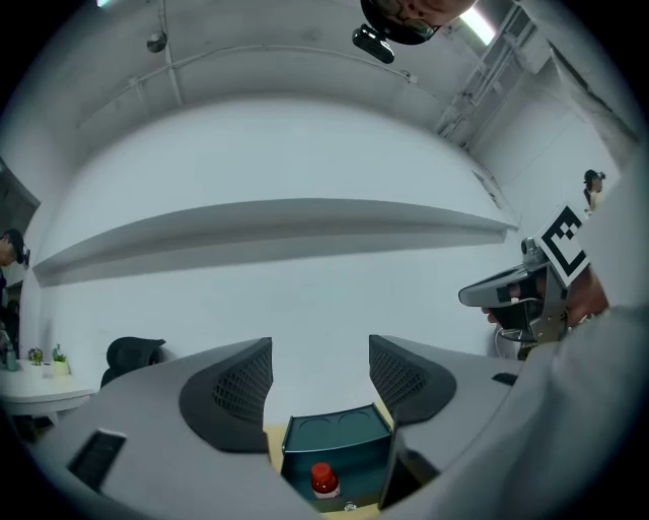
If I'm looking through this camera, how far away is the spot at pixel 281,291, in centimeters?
54.5 cm
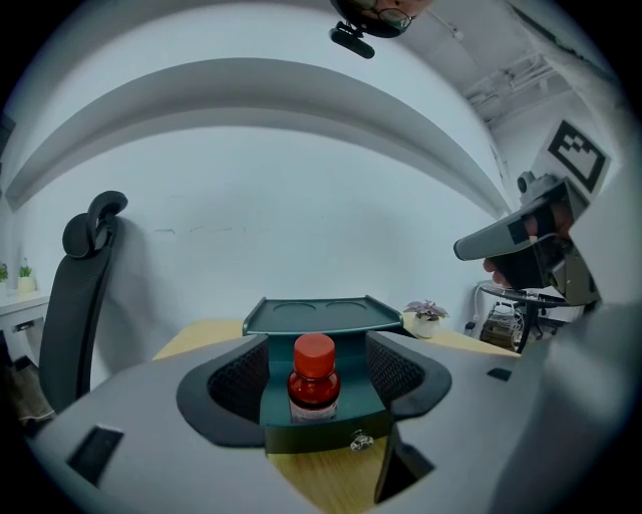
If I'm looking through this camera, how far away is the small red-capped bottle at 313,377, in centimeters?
8.8 cm
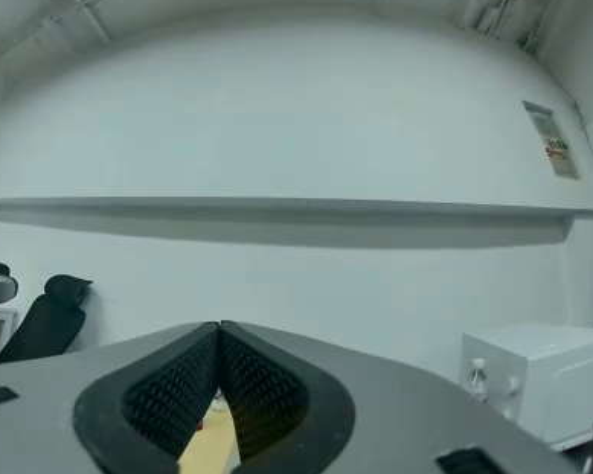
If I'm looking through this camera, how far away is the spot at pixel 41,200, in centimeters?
81.3 cm
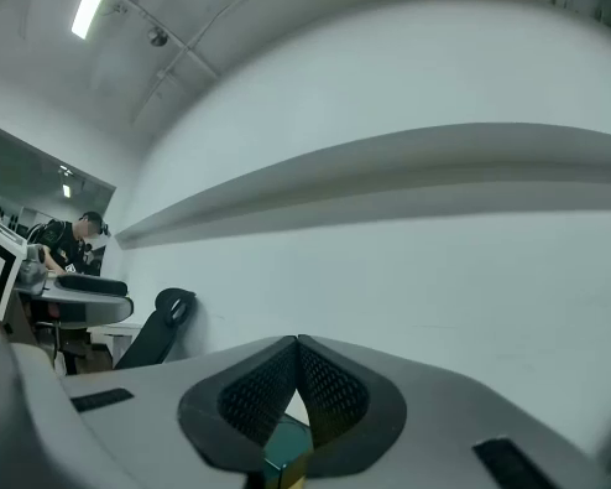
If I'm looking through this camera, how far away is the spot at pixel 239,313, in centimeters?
64.8 cm
